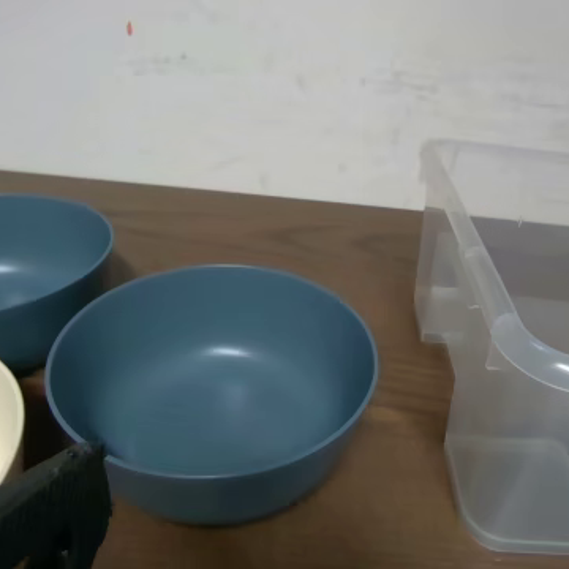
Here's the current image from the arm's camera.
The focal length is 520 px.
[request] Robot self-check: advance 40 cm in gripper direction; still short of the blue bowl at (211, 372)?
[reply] No.
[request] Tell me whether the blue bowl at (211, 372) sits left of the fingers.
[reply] Yes.
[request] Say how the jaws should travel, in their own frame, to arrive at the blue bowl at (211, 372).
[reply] Left: 8.8 cm, down: 13.0 cm and forward: 21.0 cm.
